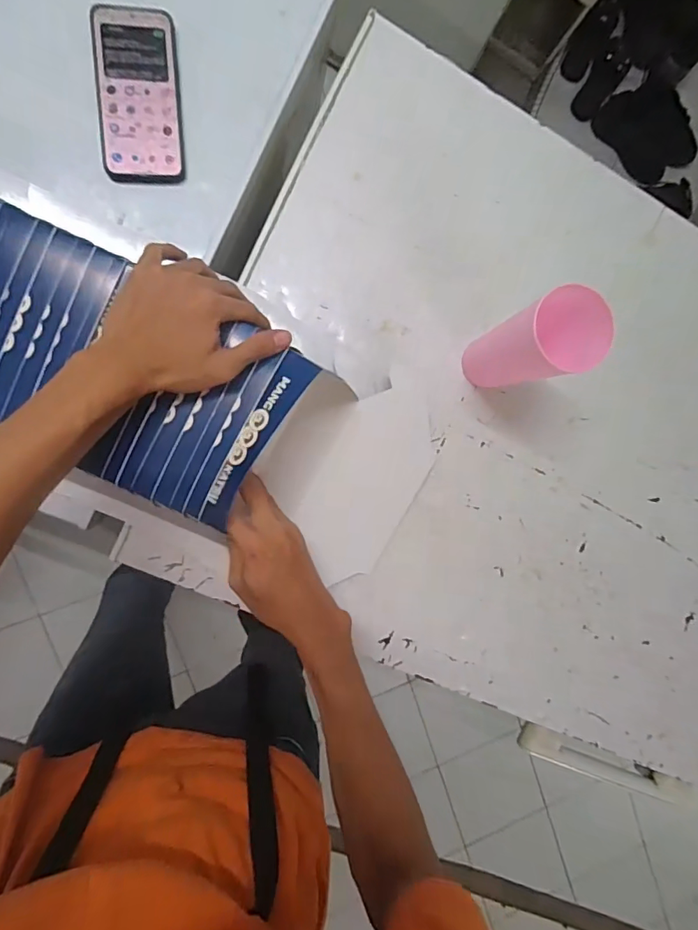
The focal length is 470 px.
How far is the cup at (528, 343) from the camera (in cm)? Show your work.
Opposite edges: (475, 387), (607, 302)
Actual size ≈ 15.9 cm
Apparent size = √((607 − 475)² + (387 − 302)²) = 157 px
Depth = focal length × actual size ÷ apparent size = 470 × 15.9 ÷ 157 = 47.6 cm
